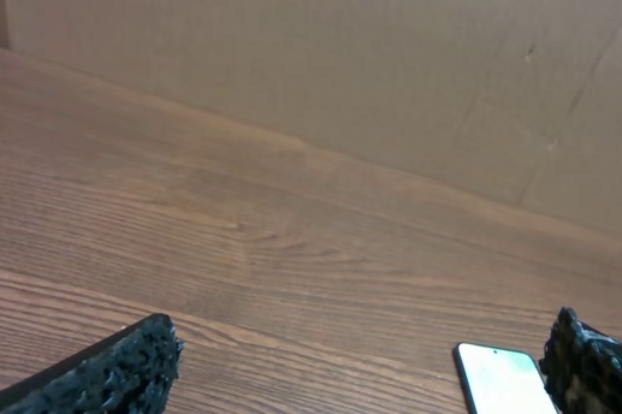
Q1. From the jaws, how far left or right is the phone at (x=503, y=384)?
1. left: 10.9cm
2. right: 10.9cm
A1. 2

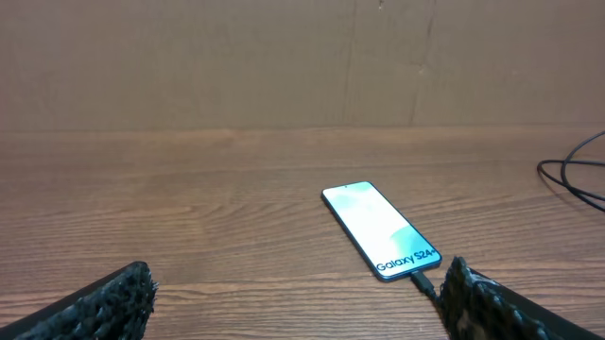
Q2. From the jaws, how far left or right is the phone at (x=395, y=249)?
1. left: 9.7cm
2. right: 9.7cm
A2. 2

